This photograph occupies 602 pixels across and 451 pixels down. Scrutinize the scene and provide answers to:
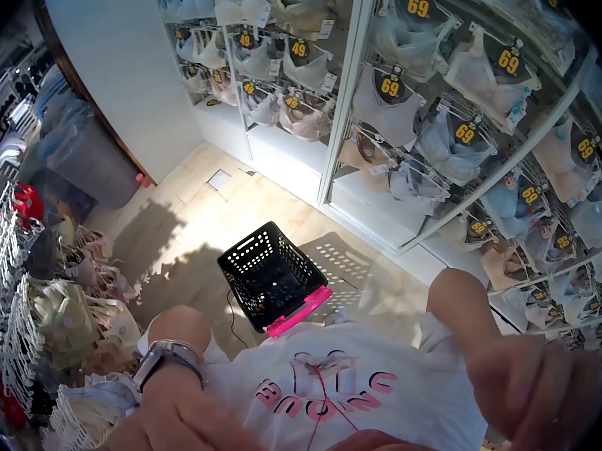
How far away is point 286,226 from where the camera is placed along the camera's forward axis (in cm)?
161.0

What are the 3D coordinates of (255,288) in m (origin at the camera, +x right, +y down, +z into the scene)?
(-0.288, 0.403, 1.419)

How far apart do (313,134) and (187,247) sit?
1154 mm

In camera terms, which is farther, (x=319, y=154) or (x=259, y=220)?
(x=259, y=220)

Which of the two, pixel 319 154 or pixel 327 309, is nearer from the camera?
pixel 319 154

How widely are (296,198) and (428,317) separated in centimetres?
147.9

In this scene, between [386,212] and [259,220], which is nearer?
[386,212]

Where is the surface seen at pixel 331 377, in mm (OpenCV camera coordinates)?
(46, 218, 280)

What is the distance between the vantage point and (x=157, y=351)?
131 mm

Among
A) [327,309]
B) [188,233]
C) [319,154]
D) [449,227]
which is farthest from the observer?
[188,233]

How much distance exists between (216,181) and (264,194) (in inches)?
16.18

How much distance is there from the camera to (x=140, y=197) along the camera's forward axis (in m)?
1.643

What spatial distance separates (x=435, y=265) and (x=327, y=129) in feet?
3.273

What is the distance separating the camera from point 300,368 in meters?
0.310

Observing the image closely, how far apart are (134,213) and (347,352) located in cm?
193.0

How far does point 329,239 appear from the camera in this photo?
163.6 cm

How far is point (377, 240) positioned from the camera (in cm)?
153.3

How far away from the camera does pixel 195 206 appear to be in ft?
5.498

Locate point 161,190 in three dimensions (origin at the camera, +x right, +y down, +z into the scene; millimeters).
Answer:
(-1173, -303, 1696)

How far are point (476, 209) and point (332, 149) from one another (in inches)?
31.71

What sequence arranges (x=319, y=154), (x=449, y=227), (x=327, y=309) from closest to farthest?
1. (x=449, y=227)
2. (x=319, y=154)
3. (x=327, y=309)

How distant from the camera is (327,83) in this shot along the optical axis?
83.0cm

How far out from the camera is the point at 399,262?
58.81 inches
